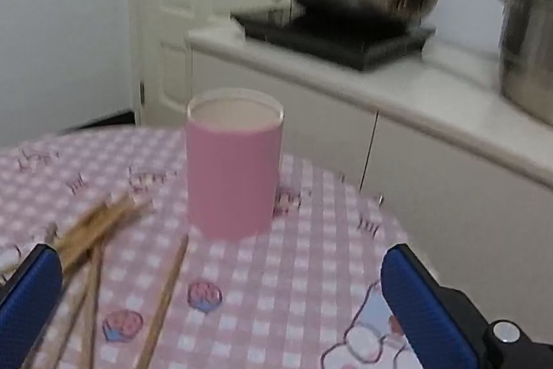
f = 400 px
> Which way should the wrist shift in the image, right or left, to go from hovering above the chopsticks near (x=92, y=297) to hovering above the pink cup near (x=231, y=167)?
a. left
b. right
b
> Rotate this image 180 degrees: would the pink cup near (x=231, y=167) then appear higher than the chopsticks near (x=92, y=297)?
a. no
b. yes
a
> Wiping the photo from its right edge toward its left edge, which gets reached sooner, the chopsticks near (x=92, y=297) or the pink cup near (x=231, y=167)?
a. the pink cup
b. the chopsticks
a
